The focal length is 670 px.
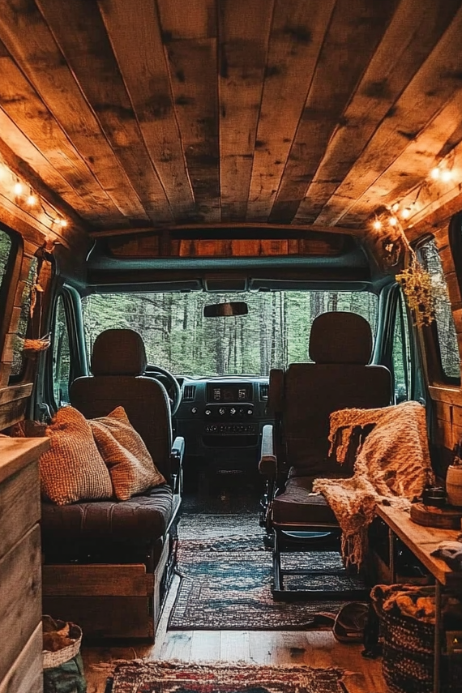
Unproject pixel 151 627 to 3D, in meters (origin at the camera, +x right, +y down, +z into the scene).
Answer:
(-0.38, 1.37, 3.17)

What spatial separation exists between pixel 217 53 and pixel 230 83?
0.23m

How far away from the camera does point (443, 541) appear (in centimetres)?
245

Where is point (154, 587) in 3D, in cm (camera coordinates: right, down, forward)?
(-37, 117, 318)

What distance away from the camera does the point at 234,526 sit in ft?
17.8

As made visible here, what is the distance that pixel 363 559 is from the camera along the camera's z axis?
396 cm

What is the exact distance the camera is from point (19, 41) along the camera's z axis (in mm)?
2099

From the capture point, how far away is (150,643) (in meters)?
3.17

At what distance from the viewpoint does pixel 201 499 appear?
20.4 feet

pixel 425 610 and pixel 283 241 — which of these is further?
pixel 283 241

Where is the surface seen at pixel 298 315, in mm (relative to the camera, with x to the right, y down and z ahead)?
(1223, -538, 12172)

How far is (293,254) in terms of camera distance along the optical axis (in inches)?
221

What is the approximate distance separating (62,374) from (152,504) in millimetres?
2483

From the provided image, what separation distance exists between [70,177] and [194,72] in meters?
1.44

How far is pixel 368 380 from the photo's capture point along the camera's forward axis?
4536mm

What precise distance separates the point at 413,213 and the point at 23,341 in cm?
237

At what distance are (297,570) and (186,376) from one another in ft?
9.61

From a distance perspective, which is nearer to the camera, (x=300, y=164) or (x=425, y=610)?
(x=425, y=610)

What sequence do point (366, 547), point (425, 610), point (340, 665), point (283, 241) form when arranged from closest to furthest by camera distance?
point (425, 610) → point (340, 665) → point (366, 547) → point (283, 241)

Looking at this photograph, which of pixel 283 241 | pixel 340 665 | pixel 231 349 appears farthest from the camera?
pixel 231 349

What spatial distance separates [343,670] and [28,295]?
2727 mm

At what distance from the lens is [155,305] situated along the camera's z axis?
12169 mm
